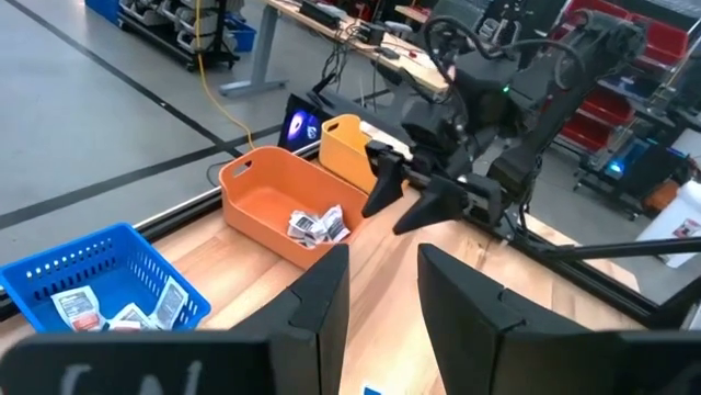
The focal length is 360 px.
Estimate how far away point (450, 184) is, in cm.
37.5
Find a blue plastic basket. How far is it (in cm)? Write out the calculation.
Pixel: (111, 261)
Edge pixels: (104, 230), (105, 317)
Span in pixels = sqrt((105 - 104)^2 + (317 - 230)^2) = 87 px
True span ≈ 9.1 cm
Distance from the camera = focal length * true span / span in pixels = 360 * 9.1 / 87 = 37.7 cm
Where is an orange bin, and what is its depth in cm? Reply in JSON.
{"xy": [276, 184], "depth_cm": 59.9}
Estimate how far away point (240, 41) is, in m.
3.152
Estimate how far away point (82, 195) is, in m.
1.509
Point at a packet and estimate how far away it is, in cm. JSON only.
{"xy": [77, 303], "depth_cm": 35.6}
